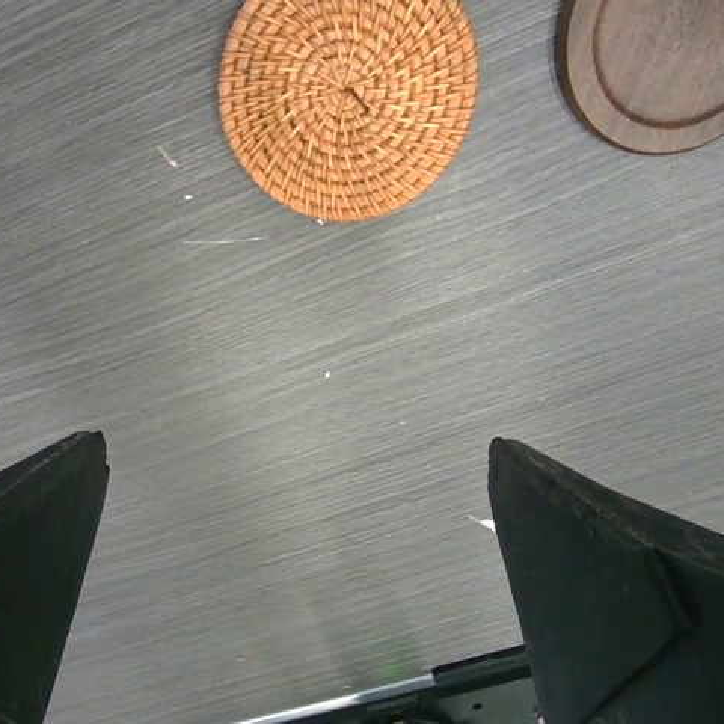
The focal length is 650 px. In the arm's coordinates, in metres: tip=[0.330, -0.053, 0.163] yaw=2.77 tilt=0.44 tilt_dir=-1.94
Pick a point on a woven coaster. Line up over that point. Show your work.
Woven coaster: at (349, 103)
Spot straight below the gripper: (300, 265)
Gap right in the picture ≈ 0.018 m
Gap up in the picture ≈ 0.066 m
Picture right, in the arm's axes = (cos(yaw), sin(yaw)) = (cos(2.77), sin(2.77)) = (-0.932, 0.363)
Picture up, in the arm's axes = (-sin(yaw), cos(yaw)) = (-0.363, -0.932)
Move = gap right · picture right + gap up · picture up = 0.018 · (-0.932, 0.363) + 0.066 · (-0.363, -0.932) = (-0.041, -0.055) m
Target = tip + move = (0.330, -0.053) + (-0.041, -0.055) = (0.289, -0.108) m
Distance to move = √((-0.041)² + (-0.055)²) = 0.069 m
Lined up before the move (within 0.02 m)? 0.069 ≥ 0.02, so no
